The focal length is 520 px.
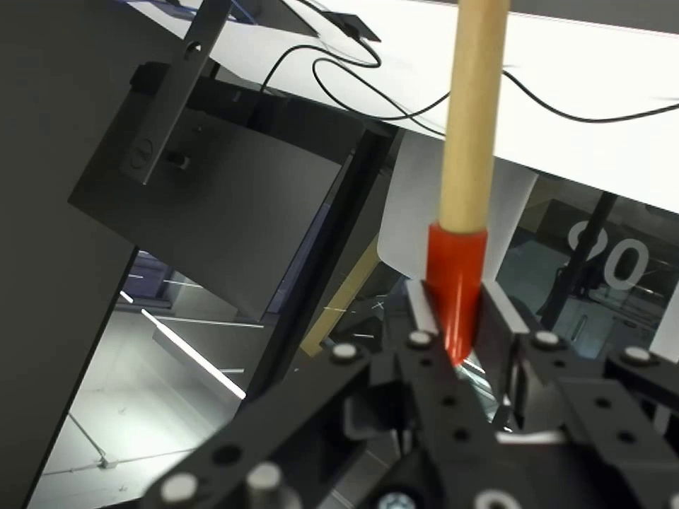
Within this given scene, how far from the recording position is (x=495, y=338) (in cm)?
14.6

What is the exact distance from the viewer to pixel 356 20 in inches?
31.48

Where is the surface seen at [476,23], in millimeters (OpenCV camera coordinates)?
(40, -67, 149)

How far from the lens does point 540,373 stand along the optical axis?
116 mm

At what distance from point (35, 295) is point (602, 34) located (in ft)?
6.036

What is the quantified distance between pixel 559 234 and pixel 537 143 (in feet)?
13.633

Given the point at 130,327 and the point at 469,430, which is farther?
the point at 130,327

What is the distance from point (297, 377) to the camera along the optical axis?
0.110 metres

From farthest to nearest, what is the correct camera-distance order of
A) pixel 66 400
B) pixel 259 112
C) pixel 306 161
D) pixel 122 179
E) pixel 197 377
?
1. pixel 197 377
2. pixel 66 400
3. pixel 122 179
4. pixel 259 112
5. pixel 306 161

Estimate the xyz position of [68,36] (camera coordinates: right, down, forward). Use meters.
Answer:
(-0.769, -0.622, 1.504)

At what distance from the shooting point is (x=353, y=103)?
1374 millimetres

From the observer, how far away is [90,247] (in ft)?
6.086

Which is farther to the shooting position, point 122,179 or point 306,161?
point 122,179

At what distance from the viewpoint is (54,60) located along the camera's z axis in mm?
1505

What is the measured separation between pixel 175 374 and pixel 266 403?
518.0cm

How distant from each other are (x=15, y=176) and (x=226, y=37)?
2.591 ft

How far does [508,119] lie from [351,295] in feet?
15.764

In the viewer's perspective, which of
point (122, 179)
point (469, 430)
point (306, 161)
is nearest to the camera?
point (469, 430)

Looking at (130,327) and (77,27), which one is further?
(130,327)

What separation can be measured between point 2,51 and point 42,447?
1.482 m

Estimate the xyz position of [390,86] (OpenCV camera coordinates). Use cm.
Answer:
(10.5, -34.6, 106.7)

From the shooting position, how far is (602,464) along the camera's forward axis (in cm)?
8.4

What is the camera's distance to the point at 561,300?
244.9cm
